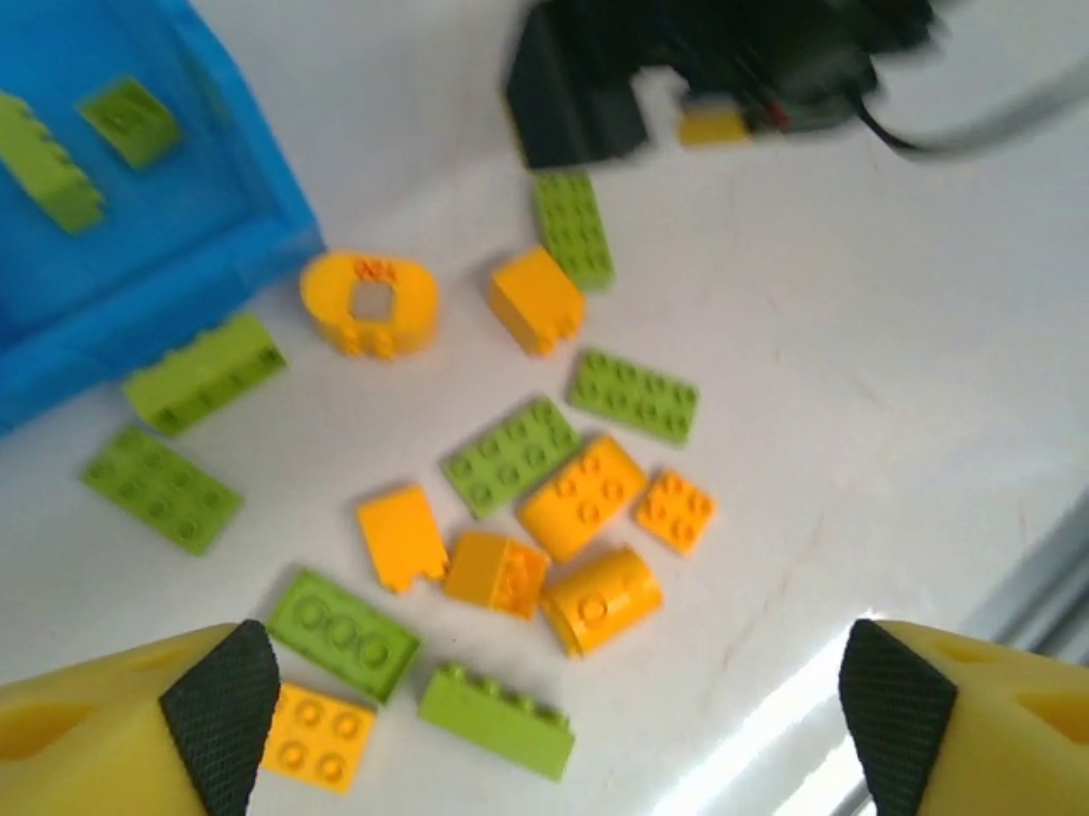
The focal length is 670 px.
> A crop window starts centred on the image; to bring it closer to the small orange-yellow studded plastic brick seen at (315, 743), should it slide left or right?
Left
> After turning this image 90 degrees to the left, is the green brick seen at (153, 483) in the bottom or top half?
Bottom
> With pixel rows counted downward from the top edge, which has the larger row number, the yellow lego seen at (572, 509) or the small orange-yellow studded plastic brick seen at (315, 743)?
The small orange-yellow studded plastic brick
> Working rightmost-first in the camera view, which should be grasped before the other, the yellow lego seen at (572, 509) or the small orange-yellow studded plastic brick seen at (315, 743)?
The yellow lego
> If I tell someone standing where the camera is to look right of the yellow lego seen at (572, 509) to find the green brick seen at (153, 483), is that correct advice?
No
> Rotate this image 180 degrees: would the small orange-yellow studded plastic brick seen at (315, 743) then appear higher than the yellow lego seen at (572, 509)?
Yes
